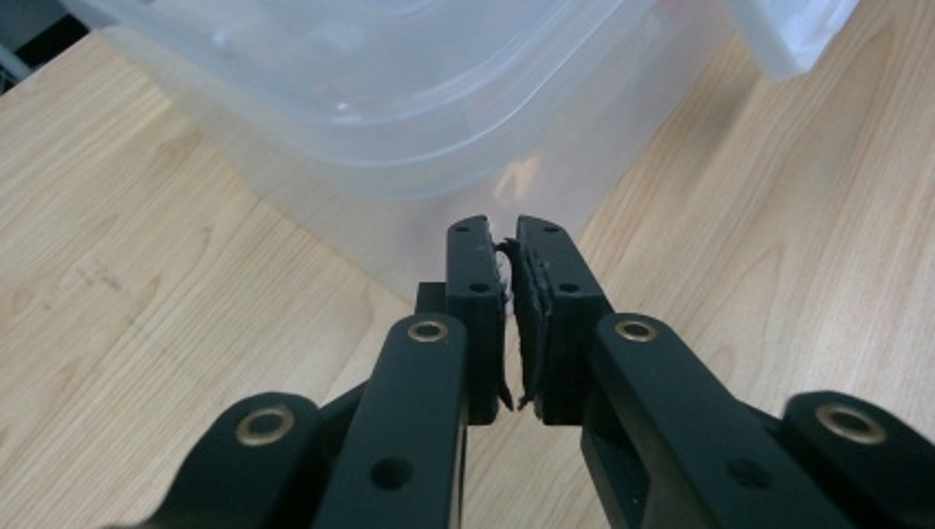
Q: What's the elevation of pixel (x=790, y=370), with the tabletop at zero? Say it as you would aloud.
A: Zero centimetres.
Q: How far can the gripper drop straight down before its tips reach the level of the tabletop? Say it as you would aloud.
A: Seven centimetres.
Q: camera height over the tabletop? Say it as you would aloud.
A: Seventeen centimetres.
